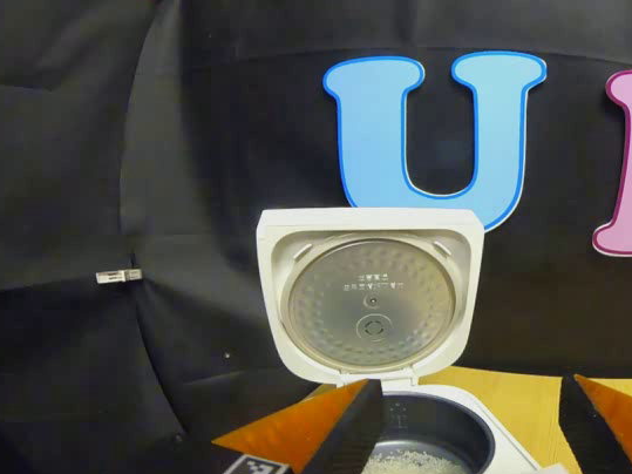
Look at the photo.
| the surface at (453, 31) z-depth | 44 centimeters |
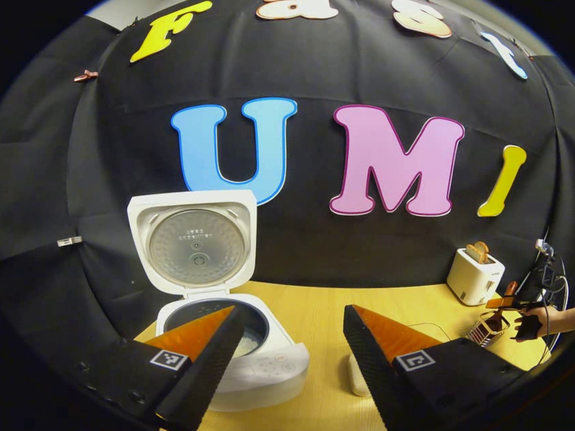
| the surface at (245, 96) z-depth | 45 centimeters |
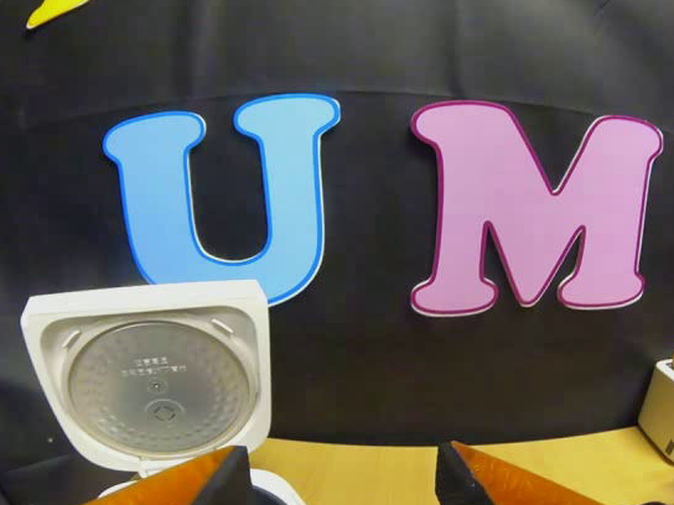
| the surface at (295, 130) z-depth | 47 centimeters |
